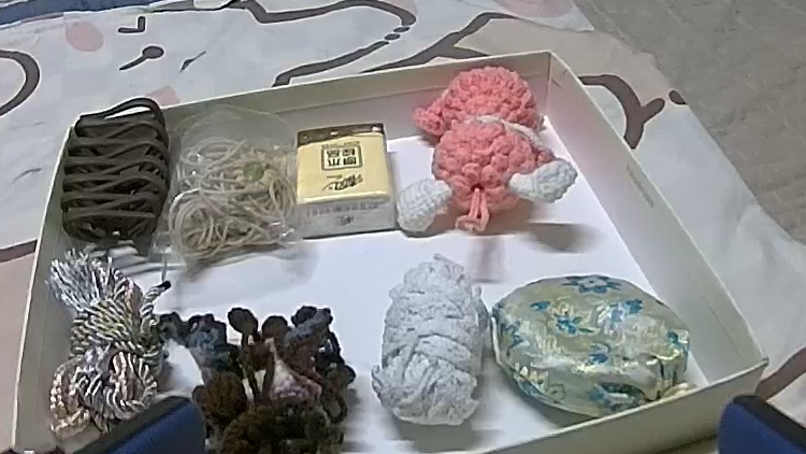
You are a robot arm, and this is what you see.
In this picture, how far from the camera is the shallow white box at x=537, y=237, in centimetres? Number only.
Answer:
44.8
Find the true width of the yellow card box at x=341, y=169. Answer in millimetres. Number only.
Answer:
52
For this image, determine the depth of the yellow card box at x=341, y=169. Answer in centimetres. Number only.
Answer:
44.9
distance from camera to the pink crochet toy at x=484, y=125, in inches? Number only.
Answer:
17.4
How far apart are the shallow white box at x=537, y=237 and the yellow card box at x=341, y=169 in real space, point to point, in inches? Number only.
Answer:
4.6
